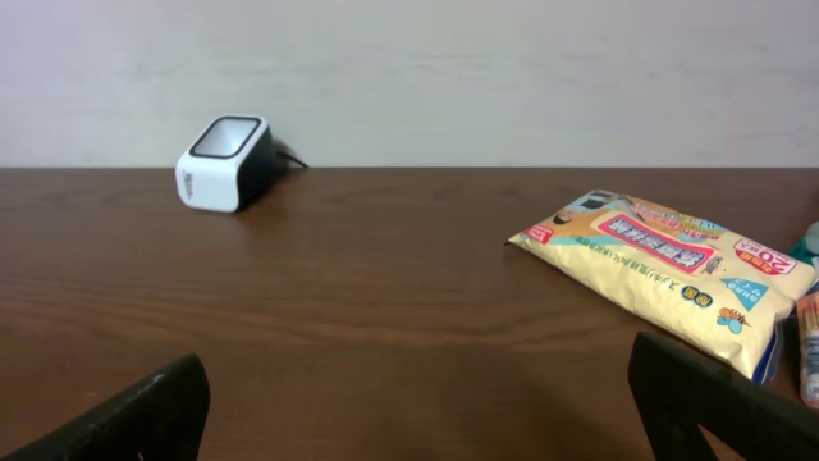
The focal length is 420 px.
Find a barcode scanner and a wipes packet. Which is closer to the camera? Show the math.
Barcode scanner: pixel (225, 163), depth ≈ 48.6 cm
Wipes packet: pixel (666, 277), depth ≈ 32.3 cm
Compare the depths: 32.3 < 48.6
Closer: wipes packet
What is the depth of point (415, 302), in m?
0.366
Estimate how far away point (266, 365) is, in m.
0.310
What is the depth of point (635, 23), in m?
0.496
